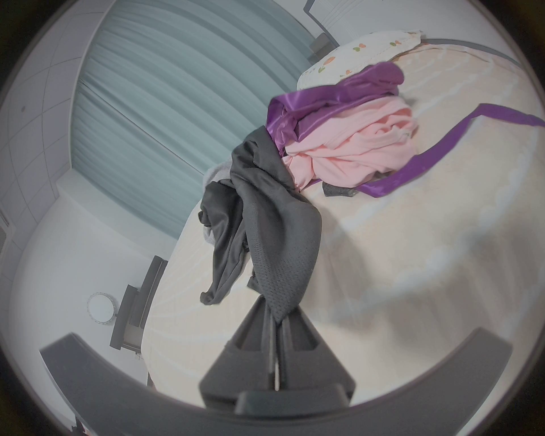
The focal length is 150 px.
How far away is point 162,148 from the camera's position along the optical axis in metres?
1.293

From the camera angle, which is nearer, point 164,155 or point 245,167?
point 245,167

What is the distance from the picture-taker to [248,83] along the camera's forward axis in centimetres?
94.7

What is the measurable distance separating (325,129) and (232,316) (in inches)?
11.36

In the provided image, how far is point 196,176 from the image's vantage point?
1.583m

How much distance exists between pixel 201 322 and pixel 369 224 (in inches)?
13.30

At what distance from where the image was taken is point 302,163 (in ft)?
0.691

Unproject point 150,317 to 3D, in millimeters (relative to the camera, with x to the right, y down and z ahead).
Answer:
(-797, 650, 678)

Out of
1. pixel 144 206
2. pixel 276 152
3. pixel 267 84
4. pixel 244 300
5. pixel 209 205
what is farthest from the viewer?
pixel 144 206

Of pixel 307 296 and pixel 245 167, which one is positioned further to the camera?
pixel 245 167

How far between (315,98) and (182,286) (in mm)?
623

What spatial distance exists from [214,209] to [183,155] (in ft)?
5.053

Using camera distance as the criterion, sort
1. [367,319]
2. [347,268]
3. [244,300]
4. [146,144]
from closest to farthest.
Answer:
[367,319], [347,268], [244,300], [146,144]

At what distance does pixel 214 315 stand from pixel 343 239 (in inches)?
9.92

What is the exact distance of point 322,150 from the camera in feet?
0.547

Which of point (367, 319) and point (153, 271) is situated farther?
point (153, 271)

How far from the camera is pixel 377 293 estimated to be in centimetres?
9.2

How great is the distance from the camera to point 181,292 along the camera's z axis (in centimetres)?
42.1

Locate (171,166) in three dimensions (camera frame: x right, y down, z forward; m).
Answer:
(-1.179, -0.608, 1.456)

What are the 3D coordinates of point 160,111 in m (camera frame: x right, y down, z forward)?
(-1.089, -1.037, 1.018)

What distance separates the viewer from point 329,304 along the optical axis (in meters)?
0.115

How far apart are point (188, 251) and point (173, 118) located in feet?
4.380

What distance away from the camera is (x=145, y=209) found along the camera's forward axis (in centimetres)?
194.0
